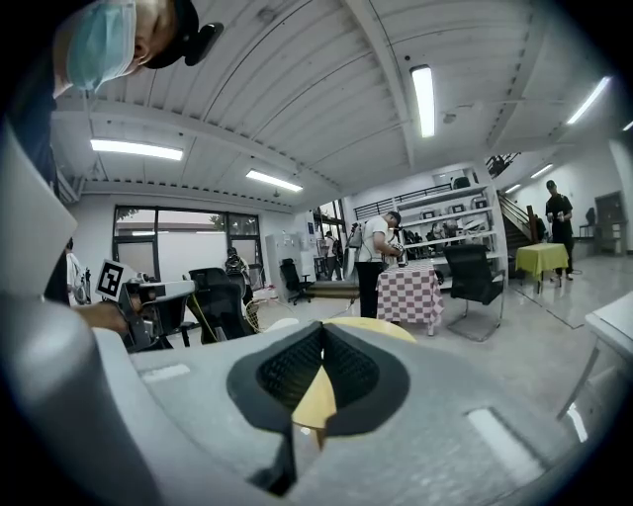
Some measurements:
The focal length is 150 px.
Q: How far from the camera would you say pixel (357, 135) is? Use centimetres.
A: 216.3 centimetres
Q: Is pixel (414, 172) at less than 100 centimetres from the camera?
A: No
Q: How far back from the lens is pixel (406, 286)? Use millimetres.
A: 1504 millimetres
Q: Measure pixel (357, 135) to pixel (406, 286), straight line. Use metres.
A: 2.457 metres
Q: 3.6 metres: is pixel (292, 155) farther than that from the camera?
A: No
